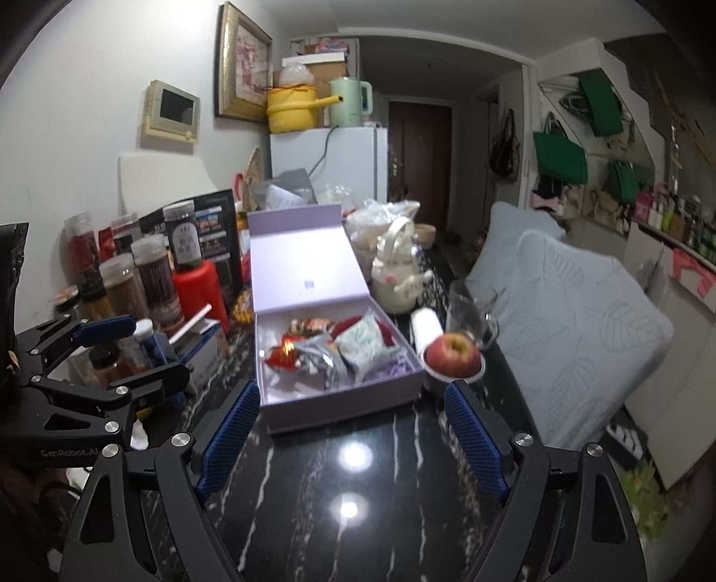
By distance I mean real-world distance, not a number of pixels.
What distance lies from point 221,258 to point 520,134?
7.217 ft

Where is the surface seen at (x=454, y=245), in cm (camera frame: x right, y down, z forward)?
(136.7, -81.2, 346.0)

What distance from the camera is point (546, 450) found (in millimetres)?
66

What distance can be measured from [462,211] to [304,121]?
302.2 cm

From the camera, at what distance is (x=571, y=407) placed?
0.343 metres

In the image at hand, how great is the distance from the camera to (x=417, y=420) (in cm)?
34.5

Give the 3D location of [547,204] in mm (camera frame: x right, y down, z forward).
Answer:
(1347, -701, 1465)

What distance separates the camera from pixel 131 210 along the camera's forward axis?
0.422 meters

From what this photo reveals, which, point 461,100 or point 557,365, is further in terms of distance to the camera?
point 461,100

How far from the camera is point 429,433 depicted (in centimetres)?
32.5

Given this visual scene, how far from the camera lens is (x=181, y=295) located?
1.341 ft

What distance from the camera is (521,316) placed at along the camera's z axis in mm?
540

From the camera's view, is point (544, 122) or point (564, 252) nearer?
point (564, 252)

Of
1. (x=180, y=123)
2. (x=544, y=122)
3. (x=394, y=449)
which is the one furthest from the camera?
(x=544, y=122)

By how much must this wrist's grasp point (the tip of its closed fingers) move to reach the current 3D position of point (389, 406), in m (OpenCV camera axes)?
(0.052, 0.106, 0.239)

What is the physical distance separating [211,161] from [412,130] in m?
3.446

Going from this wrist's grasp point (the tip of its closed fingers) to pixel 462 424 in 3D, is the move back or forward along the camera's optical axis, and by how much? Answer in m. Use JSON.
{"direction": "back", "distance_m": 0.032}

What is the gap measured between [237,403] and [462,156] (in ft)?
13.029

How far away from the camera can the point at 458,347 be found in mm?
358

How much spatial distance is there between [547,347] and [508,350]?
0.111 metres

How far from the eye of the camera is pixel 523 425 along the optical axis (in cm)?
31.6

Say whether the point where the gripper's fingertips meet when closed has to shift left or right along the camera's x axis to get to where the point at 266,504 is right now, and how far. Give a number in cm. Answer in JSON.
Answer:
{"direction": "left", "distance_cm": 9.7}

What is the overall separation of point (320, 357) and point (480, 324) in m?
0.266

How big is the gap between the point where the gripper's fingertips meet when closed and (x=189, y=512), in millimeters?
95

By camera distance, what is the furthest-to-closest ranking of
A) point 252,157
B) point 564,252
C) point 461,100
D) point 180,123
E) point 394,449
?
point 461,100 → point 252,157 → point 180,123 → point 564,252 → point 394,449

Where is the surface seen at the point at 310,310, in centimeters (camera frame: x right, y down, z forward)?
(-7.8, 1.0, 50.8)

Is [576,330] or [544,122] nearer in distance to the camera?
[576,330]
